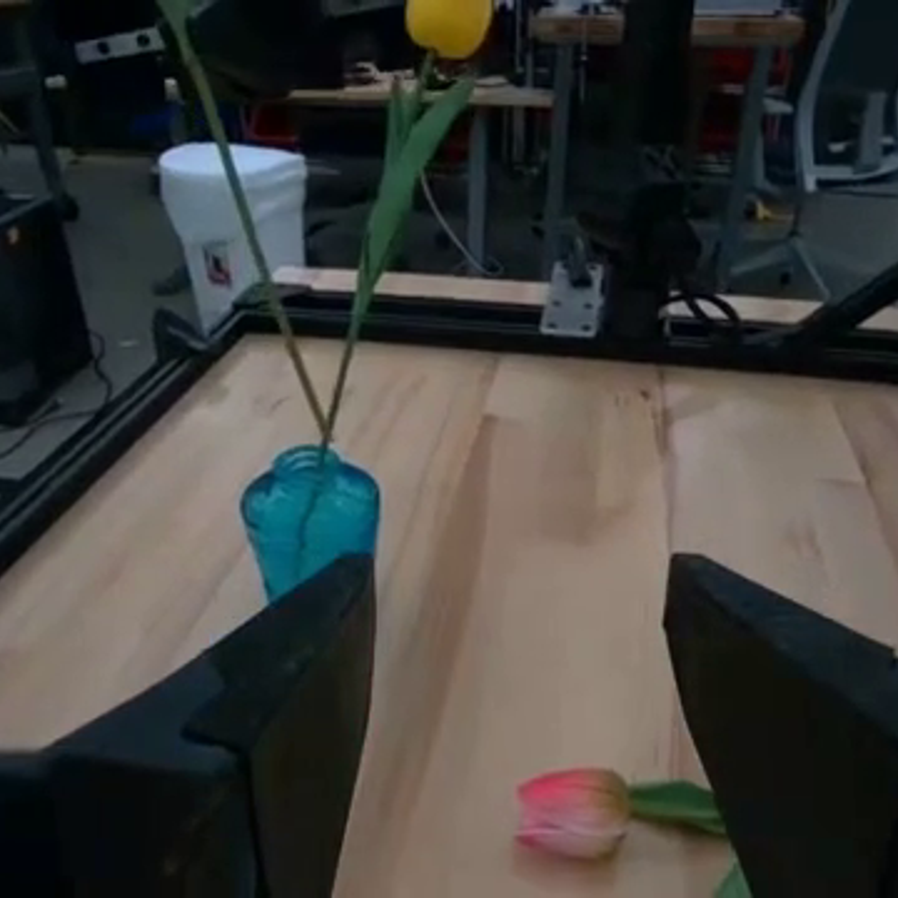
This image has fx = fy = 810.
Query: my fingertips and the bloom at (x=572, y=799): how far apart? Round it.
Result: 25 centimetres
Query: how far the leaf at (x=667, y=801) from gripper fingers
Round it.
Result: 28 centimetres
